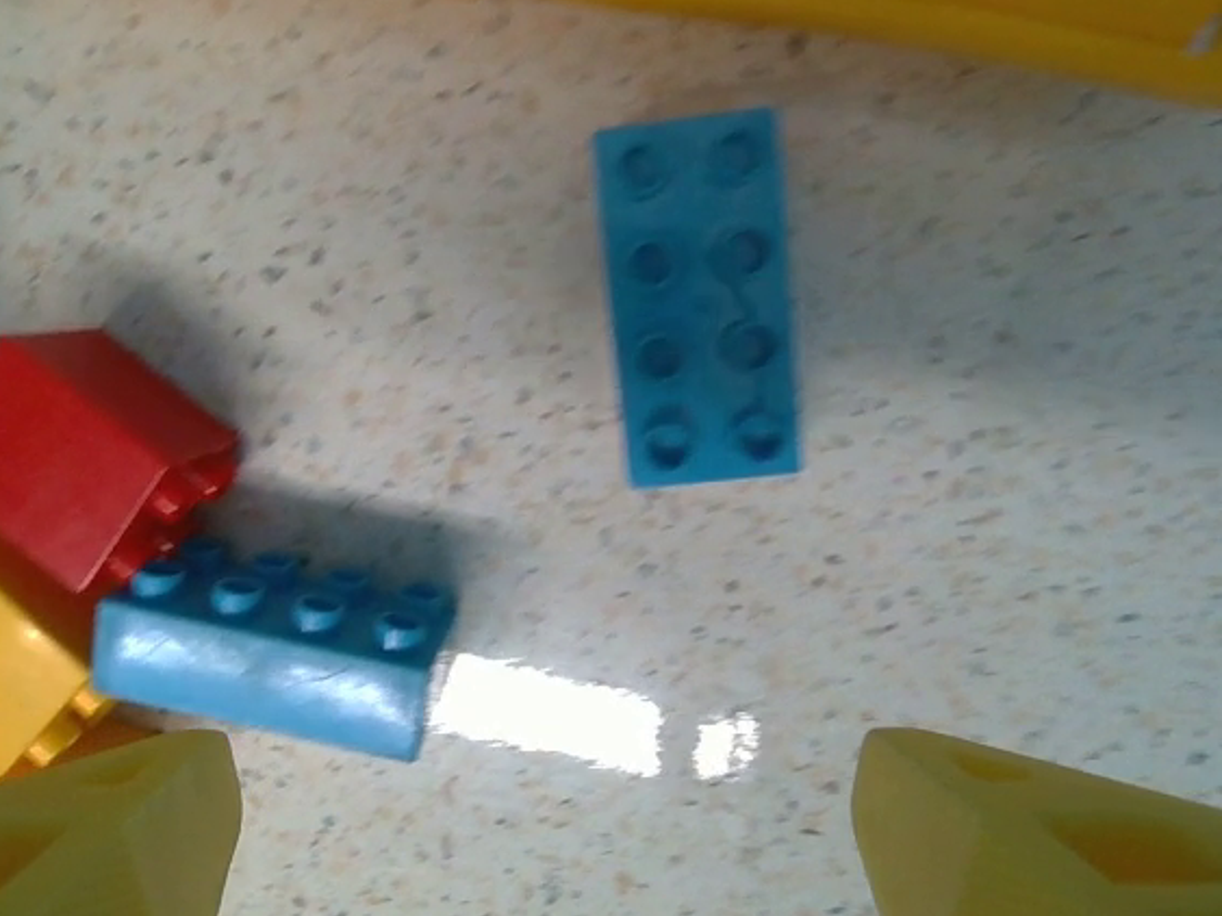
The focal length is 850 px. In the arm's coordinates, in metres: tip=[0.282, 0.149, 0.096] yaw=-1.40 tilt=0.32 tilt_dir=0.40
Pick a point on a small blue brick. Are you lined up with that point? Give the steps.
Small blue brick: at (693, 231)
Spot straight below the gripper: (571, 558)
Error right in the image ≈ 0.022 m
Error up in the image ≈ 0.064 m
Image right, in the arm's axes = (cos(yaw), sin(yaw)) = (cos(-1.40), sin(-1.40)) = (0.170, -0.985)
Image up, in the arm's axes = (-sin(yaw), cos(yaw)) = (0.985, 0.170)
Move = error right × image right + error up × image up = 0.022 × (0.170, -0.985) + 0.064 × (0.985, 0.170) = (0.067, -0.011) m
New position = tip + move = (0.282, 0.149) + (0.067, -0.011) = (0.349, 0.138) m
Length of the move = √(0.067² + (-0.011)²) = 0.068 m
Lined up (within 0.02 m)? 0.068 ≥ 0.02, so no
